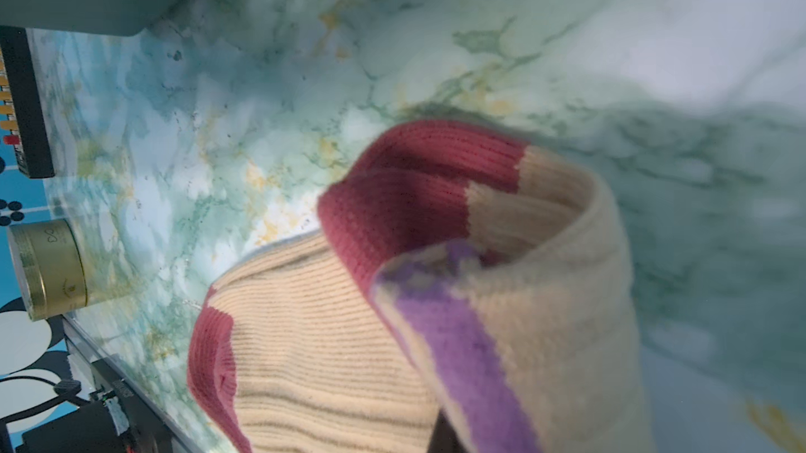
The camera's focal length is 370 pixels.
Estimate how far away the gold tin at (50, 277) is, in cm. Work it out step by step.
Actual span ≈ 9.4 cm
Edges: (37, 222), (59, 313)
Apparent span = sqrt((59 - 37)^2 + (313 - 222)^2) = 94 px
Depth = focal length * actual span / apparent span = 370 * 9.4 / 94 = 37.0 cm
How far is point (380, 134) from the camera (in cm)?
10.9
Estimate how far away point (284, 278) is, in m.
0.144
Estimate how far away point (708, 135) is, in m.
0.064
